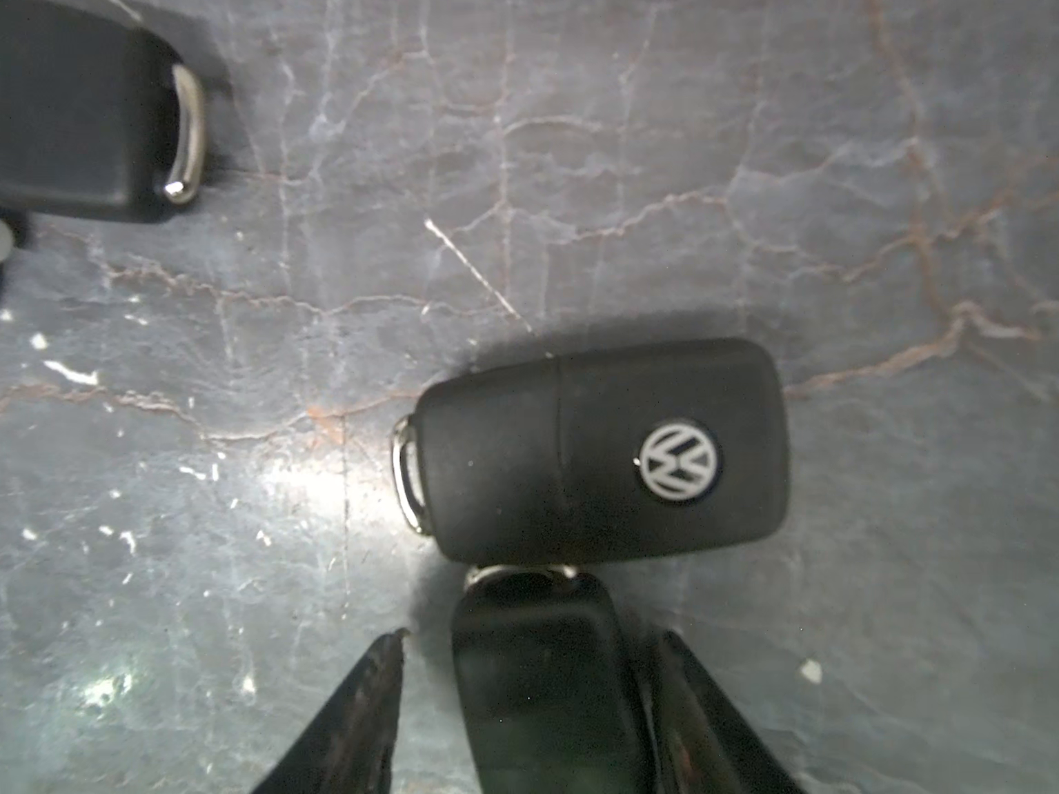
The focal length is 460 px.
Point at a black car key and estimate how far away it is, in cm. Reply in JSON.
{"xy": [607, 456], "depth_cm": 7.6}
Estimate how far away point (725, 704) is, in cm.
7.2
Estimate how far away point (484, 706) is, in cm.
8.5
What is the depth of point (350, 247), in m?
0.09
